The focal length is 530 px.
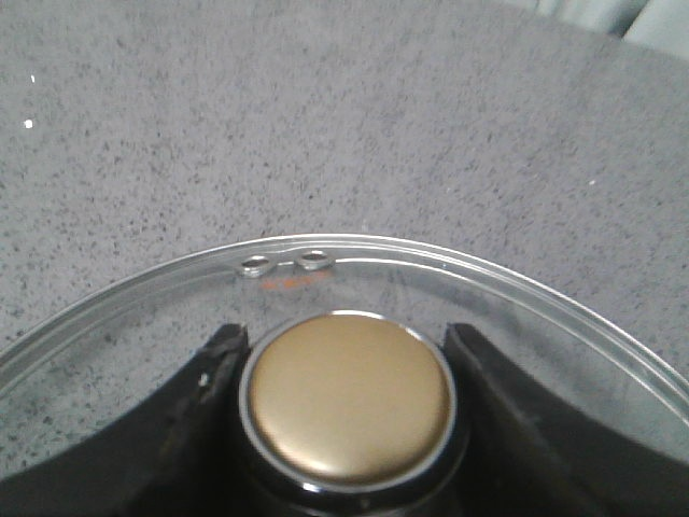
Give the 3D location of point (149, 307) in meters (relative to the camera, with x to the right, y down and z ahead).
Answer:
(-0.077, 0.028, 0.209)

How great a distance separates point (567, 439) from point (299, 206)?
0.21 meters

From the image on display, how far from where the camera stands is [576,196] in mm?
315

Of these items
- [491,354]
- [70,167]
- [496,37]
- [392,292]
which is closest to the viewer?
[491,354]

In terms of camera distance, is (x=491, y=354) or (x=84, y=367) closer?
(x=491, y=354)

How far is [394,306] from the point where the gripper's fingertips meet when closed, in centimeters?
10.8

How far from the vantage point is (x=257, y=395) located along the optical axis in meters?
0.08

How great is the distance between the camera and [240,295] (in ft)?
0.71

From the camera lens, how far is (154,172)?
27.4 centimetres

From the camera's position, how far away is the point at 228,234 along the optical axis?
0.26m

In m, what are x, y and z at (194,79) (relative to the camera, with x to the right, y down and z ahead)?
(-0.093, -0.097, 0.328)

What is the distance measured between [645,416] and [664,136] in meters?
0.24

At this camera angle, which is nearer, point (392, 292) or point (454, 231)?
point (392, 292)

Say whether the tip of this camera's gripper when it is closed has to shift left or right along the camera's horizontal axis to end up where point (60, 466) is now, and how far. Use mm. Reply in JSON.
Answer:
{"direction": "left", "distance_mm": 31}

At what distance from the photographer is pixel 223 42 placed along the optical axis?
1.175ft

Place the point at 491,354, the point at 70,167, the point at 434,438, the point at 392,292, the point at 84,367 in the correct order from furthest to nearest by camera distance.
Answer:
1. the point at 70,167
2. the point at 392,292
3. the point at 84,367
4. the point at 491,354
5. the point at 434,438

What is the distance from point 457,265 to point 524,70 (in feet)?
0.79

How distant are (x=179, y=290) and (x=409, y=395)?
150 mm

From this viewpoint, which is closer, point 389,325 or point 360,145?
point 389,325

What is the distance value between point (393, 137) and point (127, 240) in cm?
16.4

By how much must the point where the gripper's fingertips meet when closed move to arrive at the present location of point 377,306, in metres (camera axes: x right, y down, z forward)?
(0.014, -0.004, 0.103)

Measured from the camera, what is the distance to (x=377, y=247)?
220 millimetres

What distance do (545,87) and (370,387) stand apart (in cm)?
35.7

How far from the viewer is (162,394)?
0.264 feet

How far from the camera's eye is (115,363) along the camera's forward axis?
20.0 centimetres

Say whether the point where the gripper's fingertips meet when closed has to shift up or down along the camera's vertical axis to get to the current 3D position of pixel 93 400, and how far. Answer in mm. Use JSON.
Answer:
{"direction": "down", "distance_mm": 25}

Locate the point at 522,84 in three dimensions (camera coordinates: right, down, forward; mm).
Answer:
(128, -110, 384)
